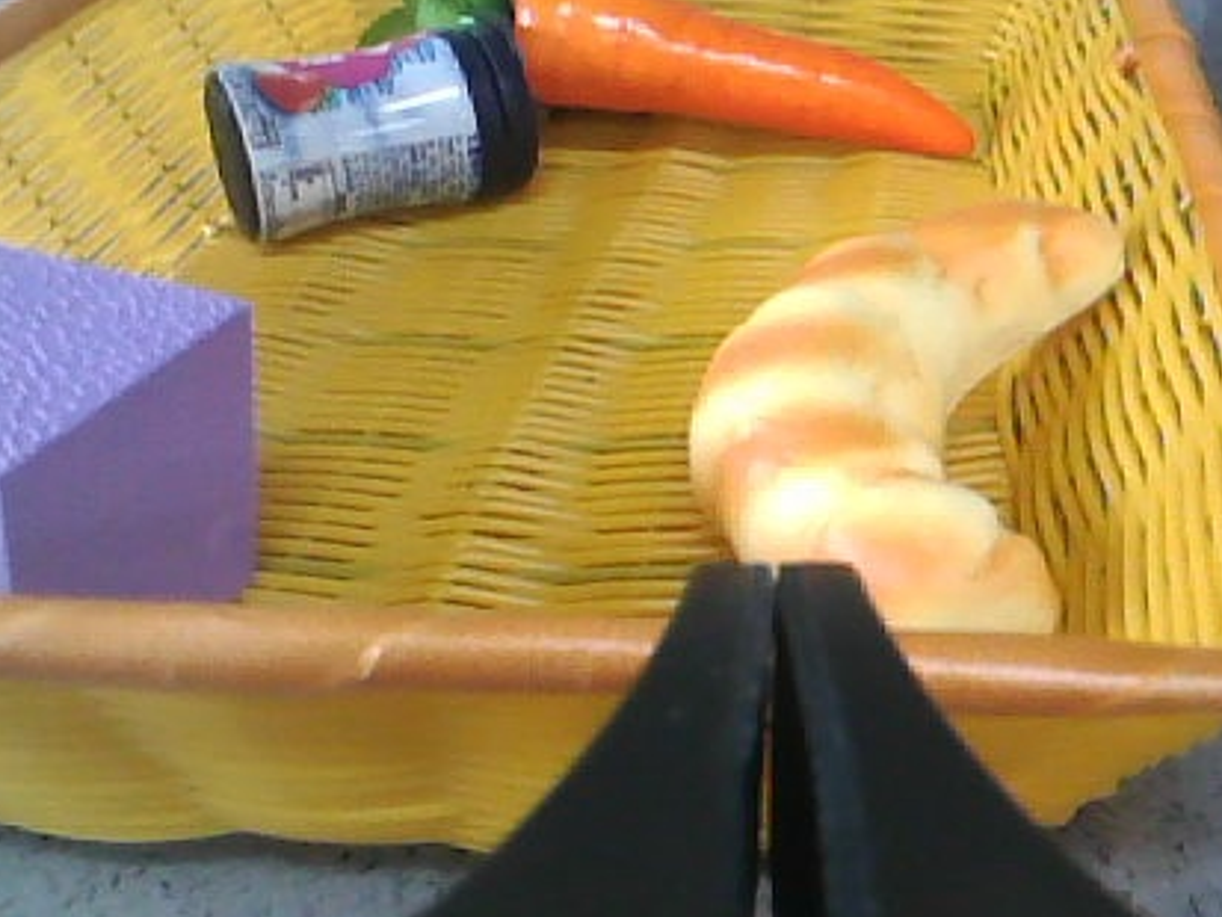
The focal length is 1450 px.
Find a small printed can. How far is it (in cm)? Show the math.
Location: (421, 119)
Edges: (218, 158), (531, 95)
Span in pixels = √((531 - 218)² + (158 - 95)²) = 319 px
Actual span ≈ 8.2 cm
Depth = focal length · actual span / span in pixels = 1450 · 8.2 / 319 = 37.3 cm
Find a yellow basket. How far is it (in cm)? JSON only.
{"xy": [480, 525], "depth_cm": 29.9}
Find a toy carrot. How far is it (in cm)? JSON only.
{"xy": [608, 39], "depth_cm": 41.2}
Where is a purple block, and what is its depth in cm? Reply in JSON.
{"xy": [42, 409], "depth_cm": 22.6}
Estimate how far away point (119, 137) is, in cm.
38.5
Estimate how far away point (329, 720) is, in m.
0.19
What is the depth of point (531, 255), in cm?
39.6
